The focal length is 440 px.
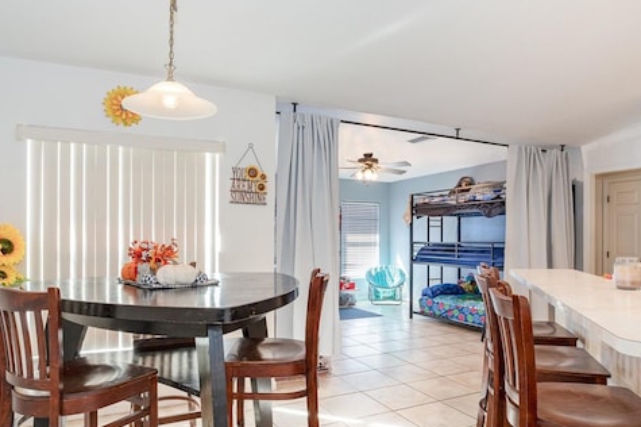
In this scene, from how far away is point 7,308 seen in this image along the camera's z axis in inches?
54.0

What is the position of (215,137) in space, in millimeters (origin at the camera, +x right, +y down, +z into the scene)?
(-836, -599, 3482)

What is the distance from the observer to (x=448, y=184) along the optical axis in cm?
796

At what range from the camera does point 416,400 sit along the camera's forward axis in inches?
129

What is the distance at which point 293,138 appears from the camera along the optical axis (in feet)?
13.2

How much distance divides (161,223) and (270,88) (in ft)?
4.48

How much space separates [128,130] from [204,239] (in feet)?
3.20

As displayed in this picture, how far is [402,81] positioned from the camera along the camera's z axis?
339 centimetres

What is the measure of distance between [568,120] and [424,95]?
176 centimetres

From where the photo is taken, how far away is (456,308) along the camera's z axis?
6021mm

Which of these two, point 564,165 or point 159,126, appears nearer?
point 159,126

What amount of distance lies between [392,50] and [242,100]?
1327 mm

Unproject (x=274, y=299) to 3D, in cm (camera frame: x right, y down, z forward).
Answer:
(-18, 33, 166)

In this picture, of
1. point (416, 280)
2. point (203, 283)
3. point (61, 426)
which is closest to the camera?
point (61, 426)

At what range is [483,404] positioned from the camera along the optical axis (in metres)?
2.40

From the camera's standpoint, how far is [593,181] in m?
5.40

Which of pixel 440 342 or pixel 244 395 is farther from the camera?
pixel 440 342

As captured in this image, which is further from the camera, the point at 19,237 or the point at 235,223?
the point at 235,223

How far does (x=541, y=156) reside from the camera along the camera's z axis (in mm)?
5561

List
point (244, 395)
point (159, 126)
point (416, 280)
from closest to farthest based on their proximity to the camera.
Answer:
1. point (244, 395)
2. point (159, 126)
3. point (416, 280)

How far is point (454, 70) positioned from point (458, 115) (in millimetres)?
1131

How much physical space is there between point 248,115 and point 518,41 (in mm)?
2006

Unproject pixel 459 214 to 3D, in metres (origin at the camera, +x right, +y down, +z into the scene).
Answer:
(2.06, 0.02, 6.61)
